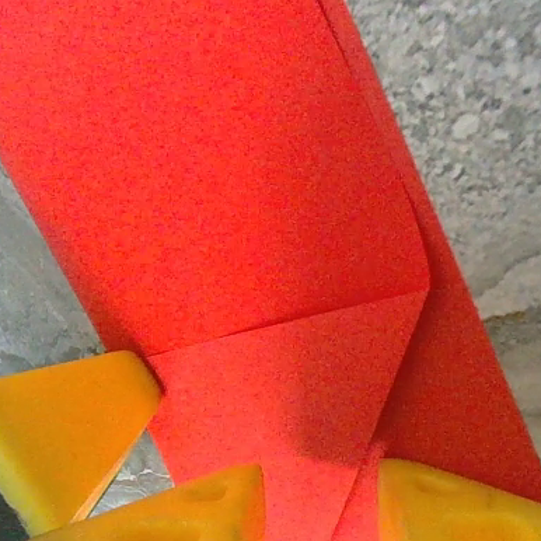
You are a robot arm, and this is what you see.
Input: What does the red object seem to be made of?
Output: It seems to be made of folded paper or thin card.
Input: Before grasping the paper at [189, 154], what lateral and vertical alignment move is needed?
Output: 2.2 centimeters to the left, 5.2 centimeters up.
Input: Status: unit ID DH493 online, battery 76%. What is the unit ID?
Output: DH493
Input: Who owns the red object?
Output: Can't tell from the photo.
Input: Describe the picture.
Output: A folded red sheet lies on a mottled grey, stone-like surface, with yellow-orange gripper fingers at the bottom and left edges.
